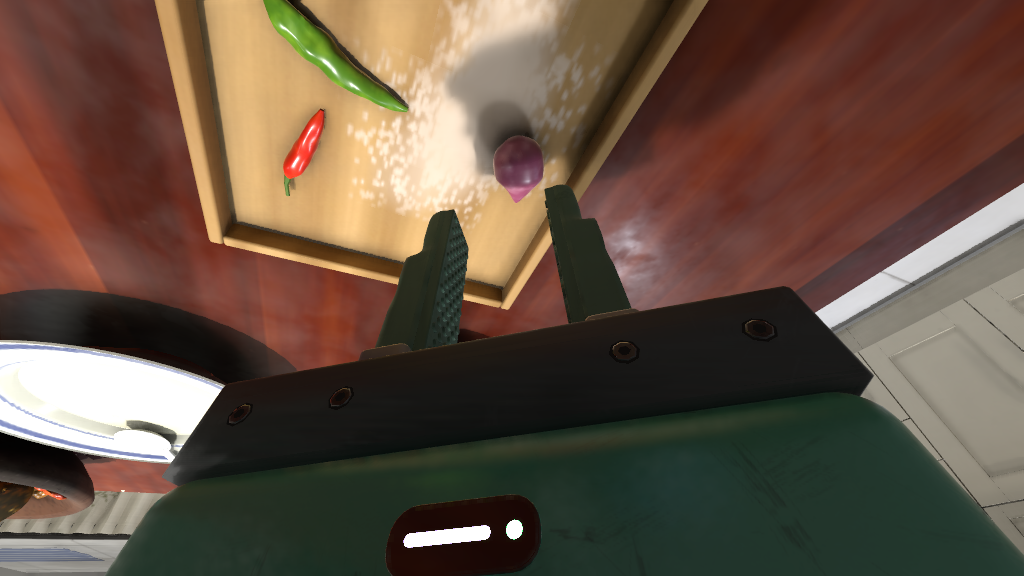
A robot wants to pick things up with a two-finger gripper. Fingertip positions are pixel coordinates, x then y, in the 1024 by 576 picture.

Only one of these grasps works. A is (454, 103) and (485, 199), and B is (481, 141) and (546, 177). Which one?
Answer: B

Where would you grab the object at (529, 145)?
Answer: [[482, 182], [563, 140]]

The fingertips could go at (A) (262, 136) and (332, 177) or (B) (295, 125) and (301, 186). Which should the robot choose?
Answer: A

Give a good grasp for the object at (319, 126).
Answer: [[266, 130], [333, 173]]

